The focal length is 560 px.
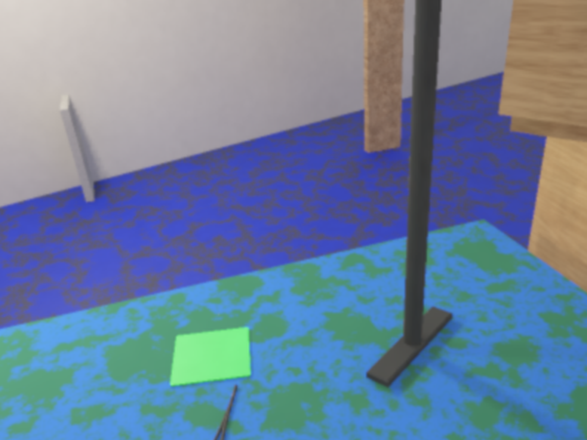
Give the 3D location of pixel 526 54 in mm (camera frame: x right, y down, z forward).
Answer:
(187, -132, 459)

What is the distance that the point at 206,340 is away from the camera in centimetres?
73.0

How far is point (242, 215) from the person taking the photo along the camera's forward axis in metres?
2.515

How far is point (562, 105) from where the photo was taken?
45.4 centimetres

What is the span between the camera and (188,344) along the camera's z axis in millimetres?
724

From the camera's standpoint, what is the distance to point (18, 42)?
8.590ft

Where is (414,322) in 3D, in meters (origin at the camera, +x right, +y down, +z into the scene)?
(0.143, 0.121, 0.657)

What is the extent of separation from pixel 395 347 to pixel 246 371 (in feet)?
0.598

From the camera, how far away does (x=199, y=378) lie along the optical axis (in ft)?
2.179

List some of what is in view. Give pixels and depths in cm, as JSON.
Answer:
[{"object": "tile", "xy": [211, 357], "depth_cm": 69.7}]

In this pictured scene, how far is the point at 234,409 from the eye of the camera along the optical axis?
61.7cm

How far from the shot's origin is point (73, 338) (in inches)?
29.89
